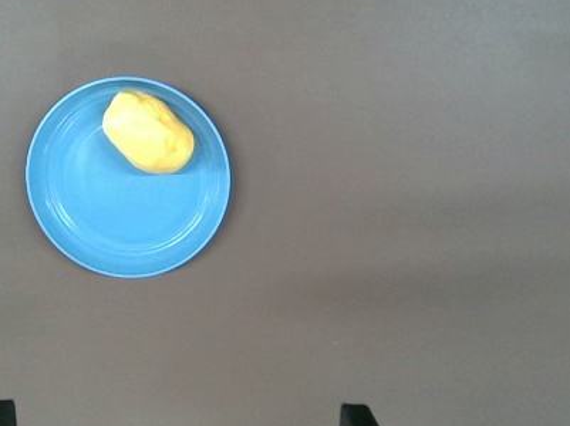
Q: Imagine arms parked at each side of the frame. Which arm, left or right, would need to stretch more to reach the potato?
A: right
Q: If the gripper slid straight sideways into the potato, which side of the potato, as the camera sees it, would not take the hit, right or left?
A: left
